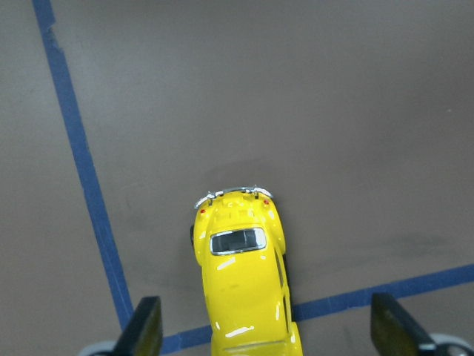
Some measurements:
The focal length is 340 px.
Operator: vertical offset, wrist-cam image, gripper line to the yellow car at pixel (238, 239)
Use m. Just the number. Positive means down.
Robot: -0.029
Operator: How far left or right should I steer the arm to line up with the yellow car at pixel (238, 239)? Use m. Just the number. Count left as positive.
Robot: 0.012
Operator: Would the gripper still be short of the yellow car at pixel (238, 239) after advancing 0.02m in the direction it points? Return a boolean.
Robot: False
